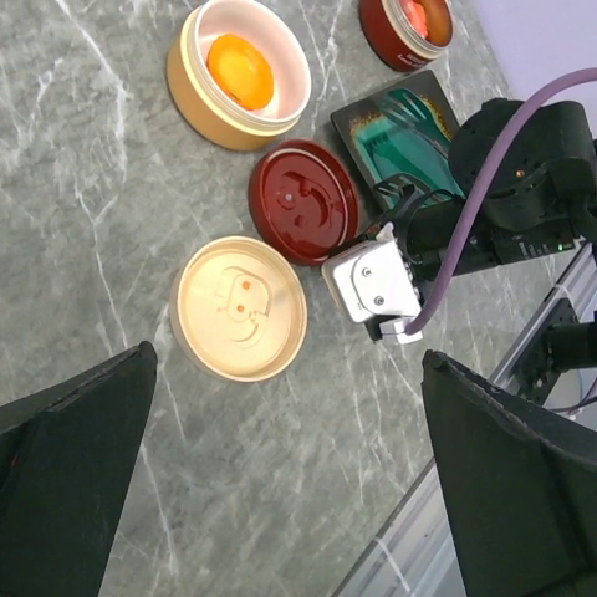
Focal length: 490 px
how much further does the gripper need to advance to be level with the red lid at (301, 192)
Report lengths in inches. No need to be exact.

~11 in

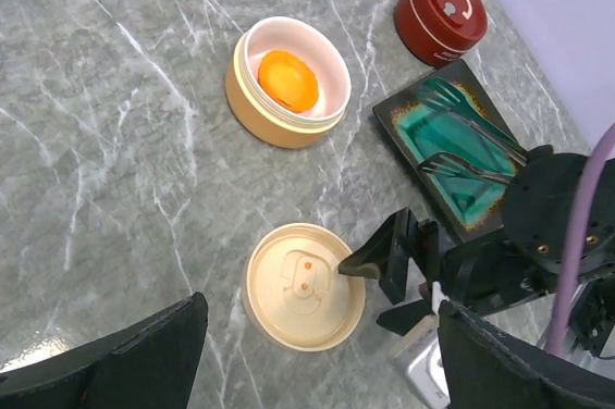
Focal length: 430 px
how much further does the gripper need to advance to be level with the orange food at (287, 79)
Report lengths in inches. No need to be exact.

~12 in

